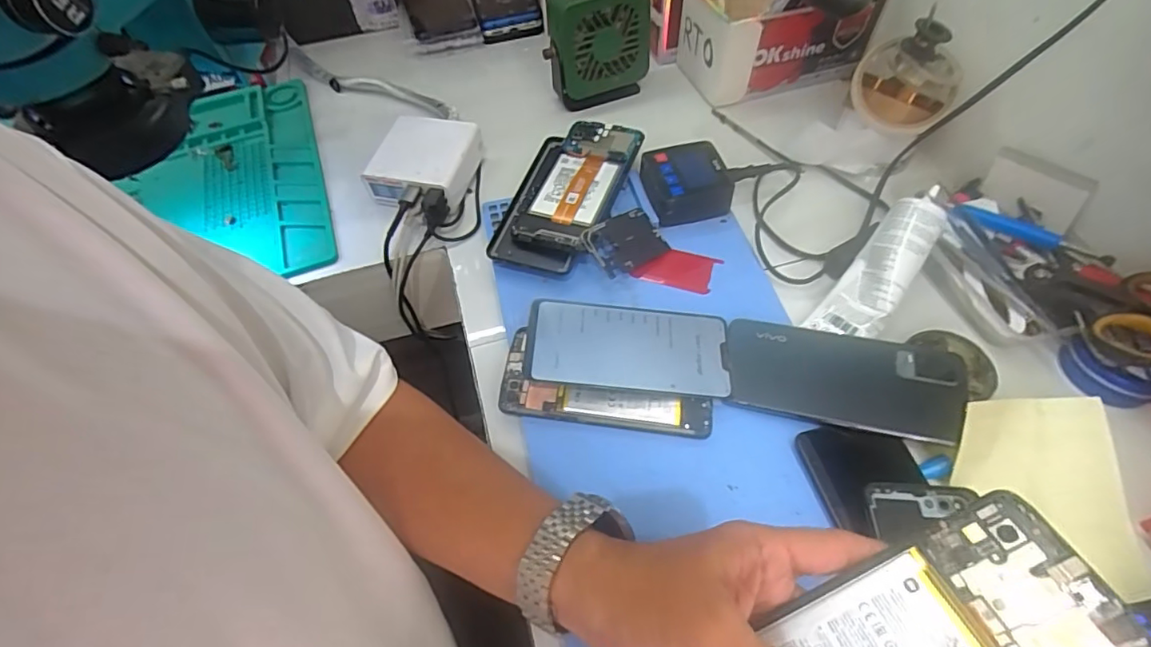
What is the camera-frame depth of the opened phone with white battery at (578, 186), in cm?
49.6
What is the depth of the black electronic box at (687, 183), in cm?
50.0
